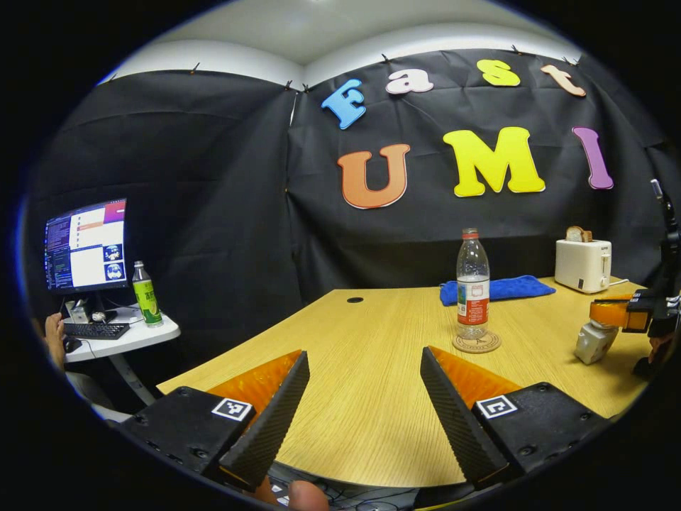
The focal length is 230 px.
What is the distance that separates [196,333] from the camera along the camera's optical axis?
0.655m

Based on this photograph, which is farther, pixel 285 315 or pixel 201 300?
pixel 285 315

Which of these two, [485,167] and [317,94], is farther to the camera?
[317,94]

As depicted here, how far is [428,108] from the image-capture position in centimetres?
67.4

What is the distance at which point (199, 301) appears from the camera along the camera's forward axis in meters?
0.678

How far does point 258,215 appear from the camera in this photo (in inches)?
33.62

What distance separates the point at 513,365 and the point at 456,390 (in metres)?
0.260

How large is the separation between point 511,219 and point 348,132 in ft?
2.565

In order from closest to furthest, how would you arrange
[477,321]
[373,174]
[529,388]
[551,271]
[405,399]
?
1. [529,388]
2. [405,399]
3. [477,321]
4. [551,271]
5. [373,174]

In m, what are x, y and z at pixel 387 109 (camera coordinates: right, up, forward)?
(0.180, 0.727, 0.773)

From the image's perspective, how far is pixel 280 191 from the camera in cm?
92.8

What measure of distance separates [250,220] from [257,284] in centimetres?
28.3

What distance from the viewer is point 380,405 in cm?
21.6

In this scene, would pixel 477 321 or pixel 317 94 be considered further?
pixel 317 94

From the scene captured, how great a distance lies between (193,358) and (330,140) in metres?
1.184

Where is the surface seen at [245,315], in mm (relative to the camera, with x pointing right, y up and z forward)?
(-374, -259, 792)

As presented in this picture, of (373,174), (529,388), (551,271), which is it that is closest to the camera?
(529,388)

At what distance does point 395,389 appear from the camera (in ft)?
0.806

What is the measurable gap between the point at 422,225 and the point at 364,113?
648 mm

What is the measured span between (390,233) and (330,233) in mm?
252

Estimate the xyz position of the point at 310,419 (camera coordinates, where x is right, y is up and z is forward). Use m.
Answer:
(-0.045, -0.222, 0.200)

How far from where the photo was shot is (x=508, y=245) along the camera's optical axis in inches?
22.68

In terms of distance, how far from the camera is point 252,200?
2.732ft
